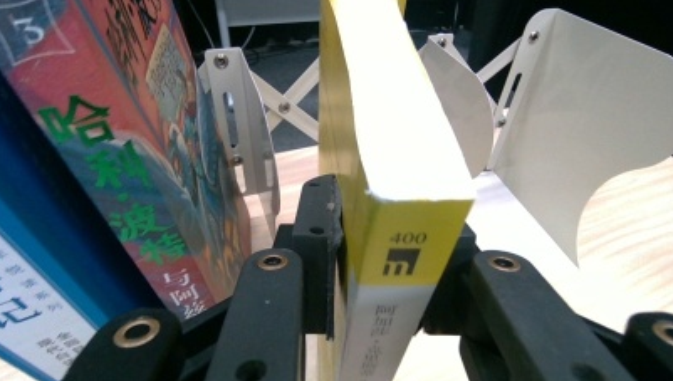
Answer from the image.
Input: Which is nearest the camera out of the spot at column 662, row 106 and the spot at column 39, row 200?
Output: the spot at column 39, row 200
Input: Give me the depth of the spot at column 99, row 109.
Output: approx. 0.078 meters
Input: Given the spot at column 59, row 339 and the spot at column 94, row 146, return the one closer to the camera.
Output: the spot at column 94, row 146
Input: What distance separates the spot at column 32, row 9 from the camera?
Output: approx. 0.063 meters
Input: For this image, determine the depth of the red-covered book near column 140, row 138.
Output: approx. 0.094 meters
